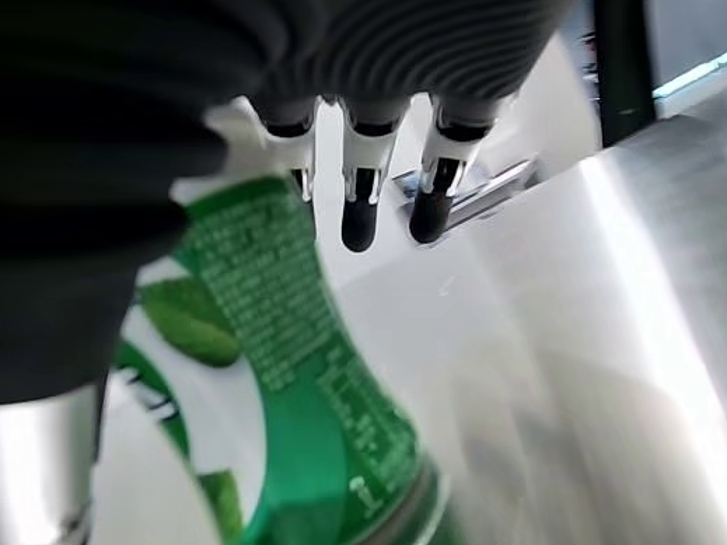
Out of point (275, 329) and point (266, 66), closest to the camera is point (266, 66).
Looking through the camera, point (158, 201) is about 6 centimeters away.
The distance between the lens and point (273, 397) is 11 centimeters.
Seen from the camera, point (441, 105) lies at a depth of 13 centimeters.
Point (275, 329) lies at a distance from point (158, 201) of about 6 centimeters.
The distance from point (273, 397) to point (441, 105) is 9 centimeters.
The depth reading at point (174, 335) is 10 centimeters.
